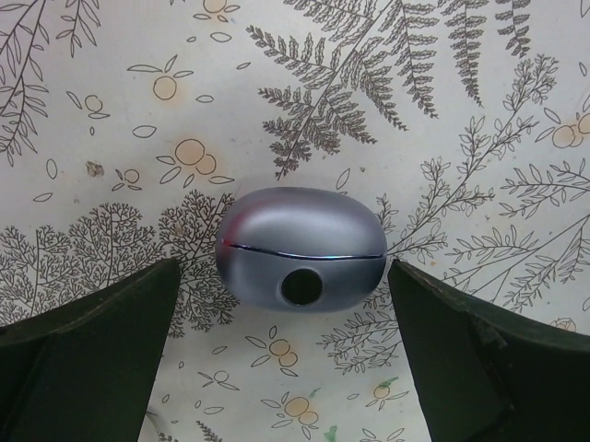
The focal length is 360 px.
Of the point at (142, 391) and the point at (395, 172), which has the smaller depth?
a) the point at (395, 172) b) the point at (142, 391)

b

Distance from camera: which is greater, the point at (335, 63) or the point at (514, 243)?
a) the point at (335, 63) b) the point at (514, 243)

b

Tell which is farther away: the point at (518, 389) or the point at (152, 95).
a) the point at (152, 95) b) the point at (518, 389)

a

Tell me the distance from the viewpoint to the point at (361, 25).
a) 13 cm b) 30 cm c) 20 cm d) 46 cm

a

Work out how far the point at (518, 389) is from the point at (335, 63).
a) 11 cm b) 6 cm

a

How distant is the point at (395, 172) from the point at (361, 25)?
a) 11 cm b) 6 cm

b

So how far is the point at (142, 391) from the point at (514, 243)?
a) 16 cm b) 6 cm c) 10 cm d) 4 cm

a

